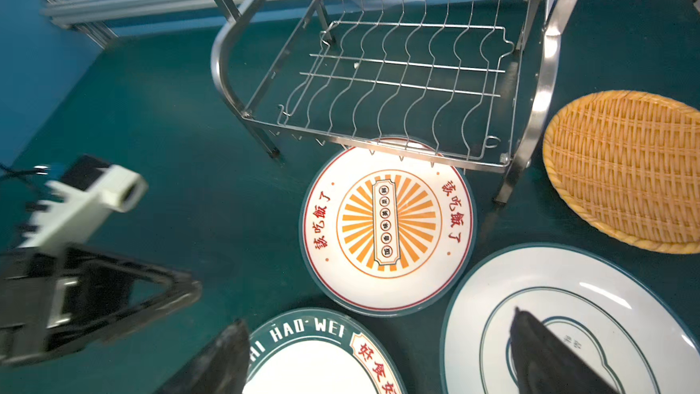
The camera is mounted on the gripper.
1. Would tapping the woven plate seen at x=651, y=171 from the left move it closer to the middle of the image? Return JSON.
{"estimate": "no"}
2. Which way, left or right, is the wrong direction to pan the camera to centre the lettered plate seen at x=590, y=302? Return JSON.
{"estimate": "left"}
